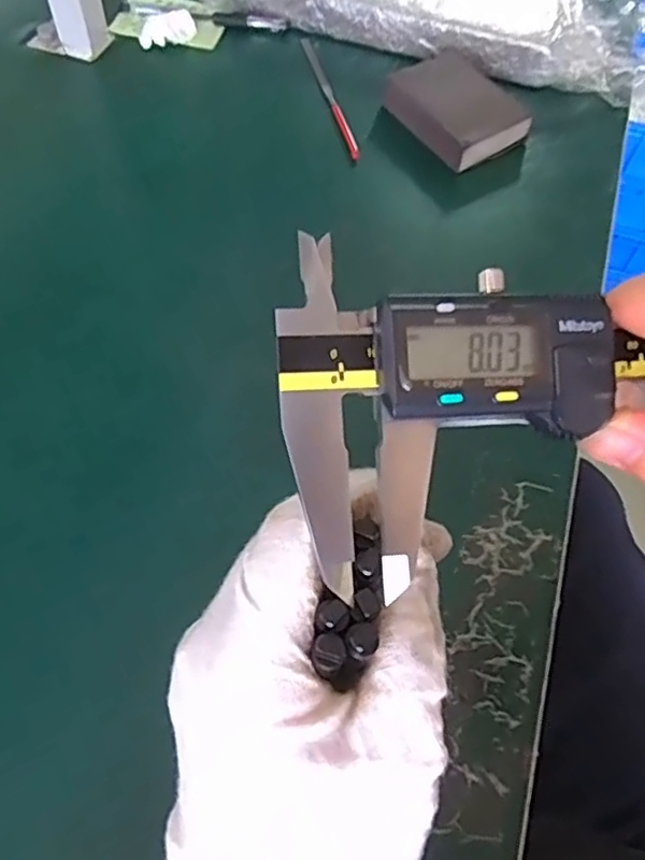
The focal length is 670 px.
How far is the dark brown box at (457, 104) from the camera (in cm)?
51.6
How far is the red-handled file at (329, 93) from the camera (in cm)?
53.9
